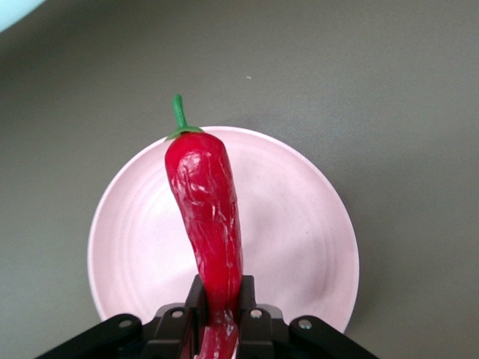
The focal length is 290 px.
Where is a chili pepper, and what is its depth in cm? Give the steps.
Position in the image: (206, 217)
Endpoints: (185, 230), (238, 221)
Span in the image = sqrt((238 - 185)^2 + (230 - 221)^2) = 54 px
True span: about 2.5 cm
Depth = focal length * true span / span in the image = 290 * 2.5 / 54 = 13.4 cm
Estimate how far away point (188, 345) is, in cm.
10.6
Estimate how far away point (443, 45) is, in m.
0.210
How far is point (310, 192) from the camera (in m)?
0.209
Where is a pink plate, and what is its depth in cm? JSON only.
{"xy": [314, 254], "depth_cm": 21.5}
